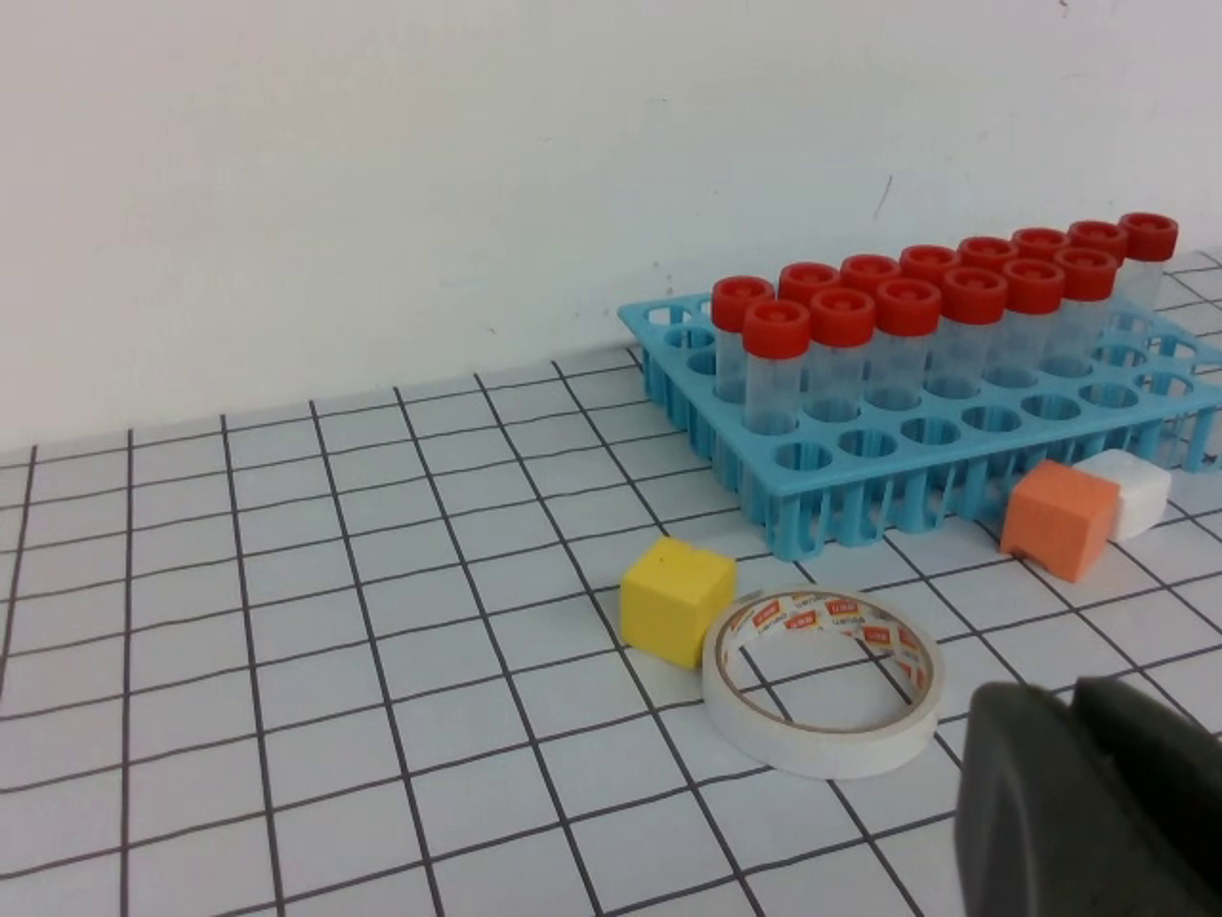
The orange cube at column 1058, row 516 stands 3.8 centimeters high.
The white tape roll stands 1.8 centimeters high.
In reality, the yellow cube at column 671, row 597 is 3.8 centimeters wide.
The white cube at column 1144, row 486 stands 3.0 centimeters high.
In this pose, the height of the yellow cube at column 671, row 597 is 3.6 centimeters.
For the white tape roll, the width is 9.0 centimeters.
